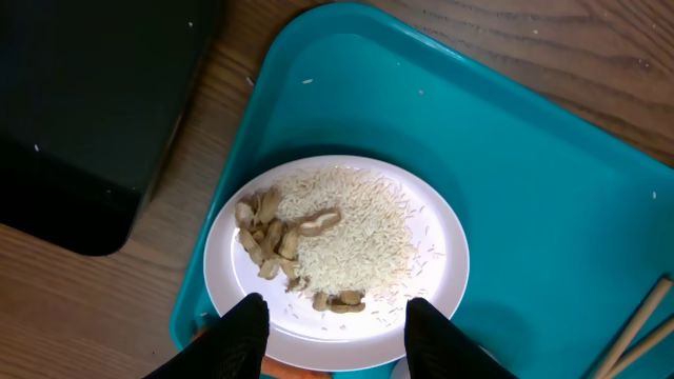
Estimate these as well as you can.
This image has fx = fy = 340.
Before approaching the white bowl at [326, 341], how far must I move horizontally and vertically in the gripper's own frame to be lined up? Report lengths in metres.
left 0.009, down 0.167
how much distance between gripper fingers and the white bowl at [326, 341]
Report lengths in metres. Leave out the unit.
0.212
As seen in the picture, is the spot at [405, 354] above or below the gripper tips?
below
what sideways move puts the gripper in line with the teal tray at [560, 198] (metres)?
right 0.157
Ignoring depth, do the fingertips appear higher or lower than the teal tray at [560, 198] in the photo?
lower
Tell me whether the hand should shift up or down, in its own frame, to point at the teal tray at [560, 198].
down
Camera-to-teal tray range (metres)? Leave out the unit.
0.239
